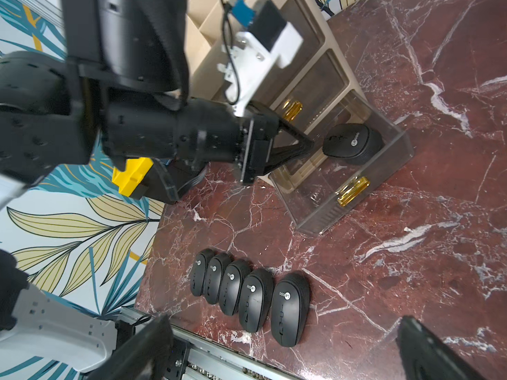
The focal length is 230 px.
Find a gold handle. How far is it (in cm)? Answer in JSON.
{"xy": [351, 190], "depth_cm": 32.2}
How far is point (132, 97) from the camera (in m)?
0.186
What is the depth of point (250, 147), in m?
0.215
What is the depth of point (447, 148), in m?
0.316
